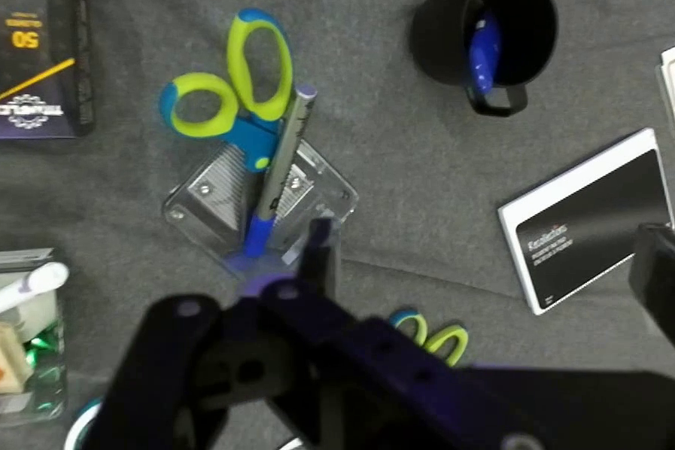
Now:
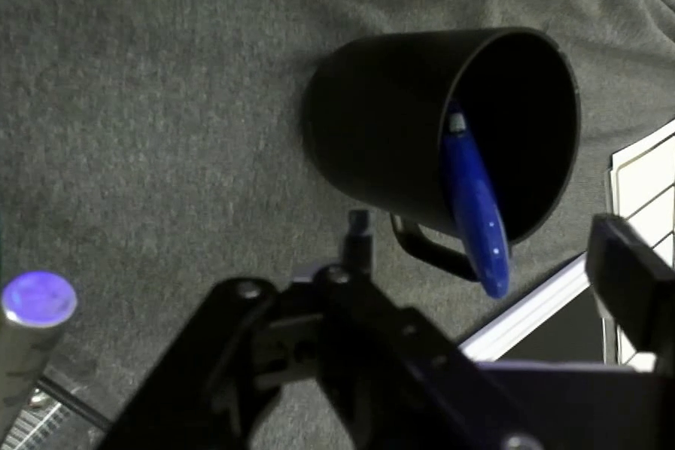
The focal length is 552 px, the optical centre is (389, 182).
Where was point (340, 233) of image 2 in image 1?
[441, 110]
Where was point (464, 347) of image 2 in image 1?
[538, 190]
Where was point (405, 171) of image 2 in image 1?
[452, 52]
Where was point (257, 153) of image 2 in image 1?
[388, 64]
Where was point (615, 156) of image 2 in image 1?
[664, 54]
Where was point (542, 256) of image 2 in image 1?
[601, 132]
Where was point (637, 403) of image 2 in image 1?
on the gripper
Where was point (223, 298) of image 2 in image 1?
on the gripper
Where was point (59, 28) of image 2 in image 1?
[292, 9]
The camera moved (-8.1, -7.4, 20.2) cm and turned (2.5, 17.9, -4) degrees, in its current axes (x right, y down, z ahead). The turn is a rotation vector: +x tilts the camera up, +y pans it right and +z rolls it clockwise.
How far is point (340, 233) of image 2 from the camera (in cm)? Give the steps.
In image 1: (441, 110)
Lens distortion: small
With the camera's turn undone = (441, 110) rotated by (-2.5, -17.9, 4) degrees = (271, 131)
Parallax in y = 131 − 233 = -102 px
Pixels from centre = 131 − 182 = -51 px
Depth = (focal length × move down − pixels from centre × move ahead) ÷ parallax = (552 × (-7.4) − (-51) × 20.2) ÷ (-102) = (-4084.8 − (-1030.2)) ÷ (-102) = -3054.6 ÷ (-102) = 29.9 cm
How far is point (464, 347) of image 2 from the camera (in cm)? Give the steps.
In image 1: (538, 190)
Lens distortion: small
With the camera's turn undone = (538, 190) rotated by (-2.5, -17.9, 4) degrees = (361, 218)
Parallax in y = 218 − 347 = -129 px
Pixels from centre = 218 − 182 = 36 px
Depth = (focal length × move down − pixels from centre × move ahead) ÷ parallax = (552 × (-7.4) − 36 × 20.2) ÷ (-129) = (-4084.8 − 727.2) ÷ (-129) = -4812 ÷ (-129) = 37.3 cm
